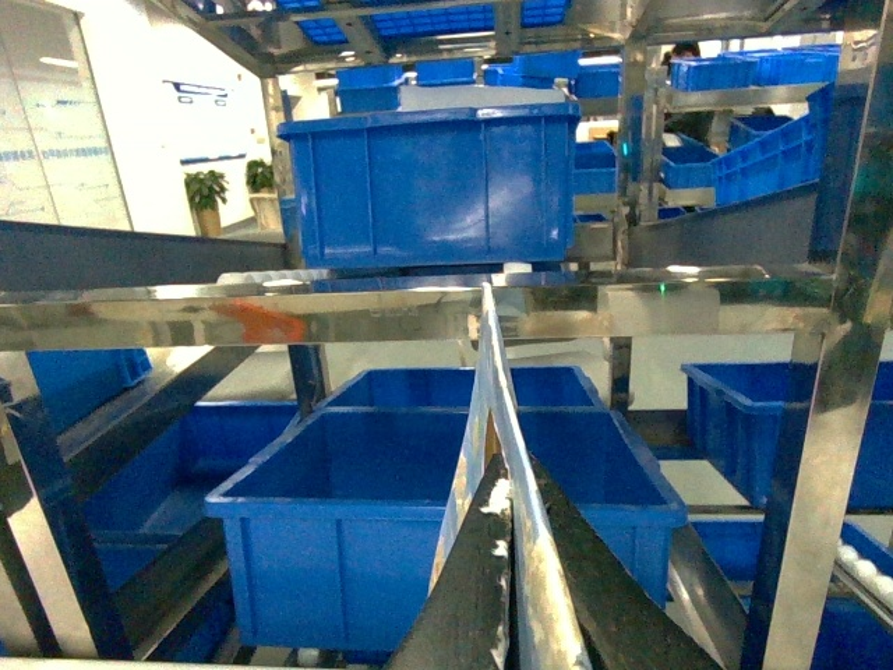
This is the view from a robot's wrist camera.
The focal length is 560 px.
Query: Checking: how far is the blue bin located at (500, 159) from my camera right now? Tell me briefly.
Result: Roughly 0.631 metres.
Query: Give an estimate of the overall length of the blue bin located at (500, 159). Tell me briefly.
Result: Maybe 0.322 metres.
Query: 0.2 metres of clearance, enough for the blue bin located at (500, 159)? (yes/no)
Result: yes
